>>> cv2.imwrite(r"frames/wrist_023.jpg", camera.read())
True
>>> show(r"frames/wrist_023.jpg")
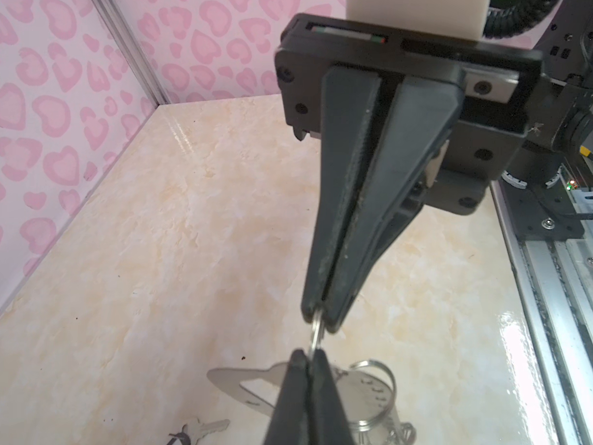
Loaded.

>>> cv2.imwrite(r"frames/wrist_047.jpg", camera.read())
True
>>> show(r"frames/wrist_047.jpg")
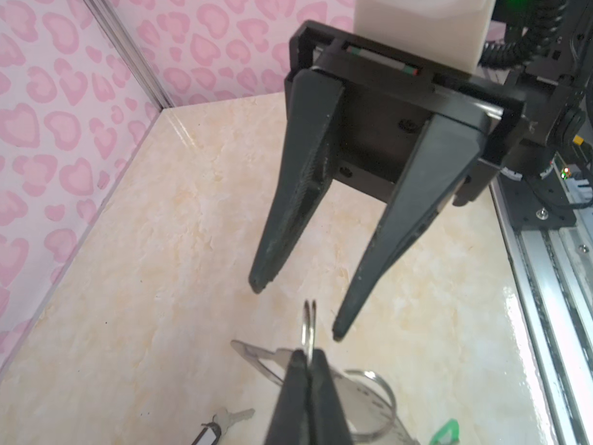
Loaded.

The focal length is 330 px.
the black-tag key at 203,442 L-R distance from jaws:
Left 4 in
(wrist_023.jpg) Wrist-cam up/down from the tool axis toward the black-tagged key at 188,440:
Down
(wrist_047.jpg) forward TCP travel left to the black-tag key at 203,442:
6 in
